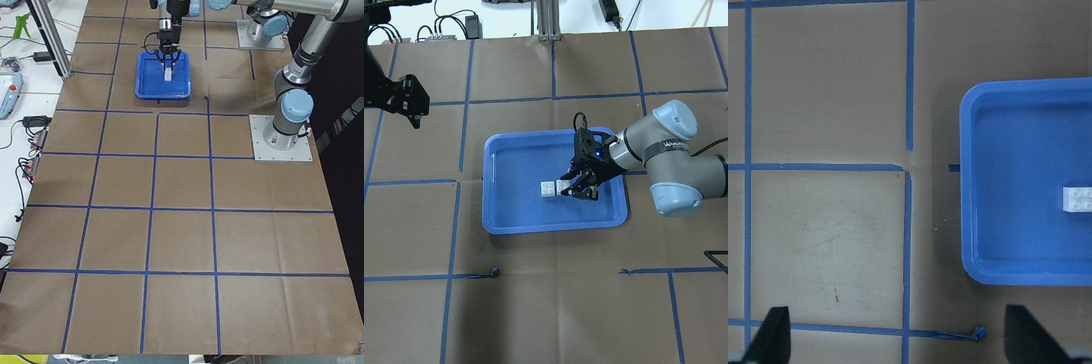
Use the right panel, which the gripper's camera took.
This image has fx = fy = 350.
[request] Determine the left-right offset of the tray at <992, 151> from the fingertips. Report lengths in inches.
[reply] 6 to the right
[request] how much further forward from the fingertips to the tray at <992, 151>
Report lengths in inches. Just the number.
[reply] 13
